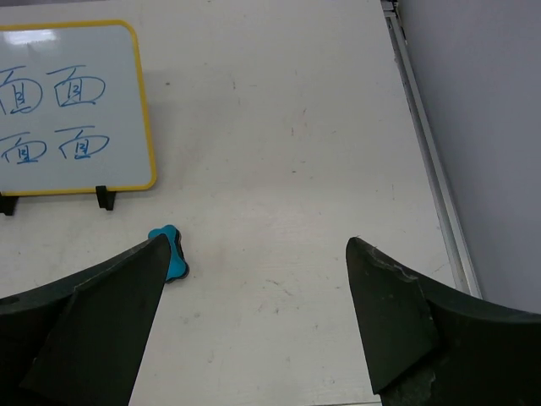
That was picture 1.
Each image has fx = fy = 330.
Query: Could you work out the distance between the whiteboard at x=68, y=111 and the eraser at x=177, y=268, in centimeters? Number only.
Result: 24.8
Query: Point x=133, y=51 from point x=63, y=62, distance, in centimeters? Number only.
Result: 8.9
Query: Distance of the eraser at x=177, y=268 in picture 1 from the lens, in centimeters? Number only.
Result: 41.5
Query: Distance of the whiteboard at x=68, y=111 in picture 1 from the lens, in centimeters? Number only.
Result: 42.5
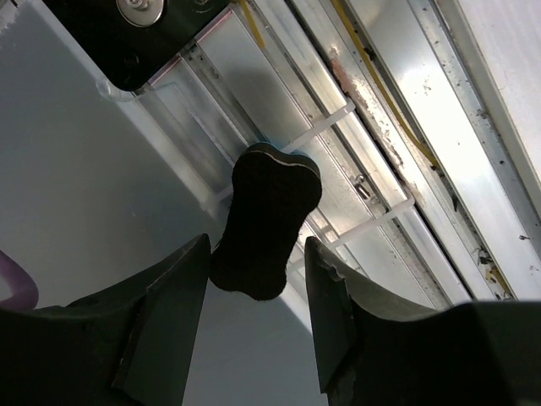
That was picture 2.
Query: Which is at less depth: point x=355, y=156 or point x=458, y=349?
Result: point x=458, y=349
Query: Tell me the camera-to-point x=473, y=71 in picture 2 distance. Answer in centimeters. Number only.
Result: 13.9
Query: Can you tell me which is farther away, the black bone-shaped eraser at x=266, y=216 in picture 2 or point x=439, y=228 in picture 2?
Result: point x=439, y=228 in picture 2
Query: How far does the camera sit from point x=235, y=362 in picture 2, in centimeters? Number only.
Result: 22.2
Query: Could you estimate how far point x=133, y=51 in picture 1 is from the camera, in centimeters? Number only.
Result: 40.4
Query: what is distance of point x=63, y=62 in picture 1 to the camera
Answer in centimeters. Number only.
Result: 40.8
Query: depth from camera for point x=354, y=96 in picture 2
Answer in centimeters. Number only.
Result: 15.4
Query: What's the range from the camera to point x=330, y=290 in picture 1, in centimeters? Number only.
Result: 42.0
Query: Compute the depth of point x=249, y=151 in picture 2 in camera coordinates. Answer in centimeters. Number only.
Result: 13.8
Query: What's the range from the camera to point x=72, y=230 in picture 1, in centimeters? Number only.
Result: 46.0
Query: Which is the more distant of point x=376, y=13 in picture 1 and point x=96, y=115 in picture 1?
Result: point x=376, y=13 in picture 1
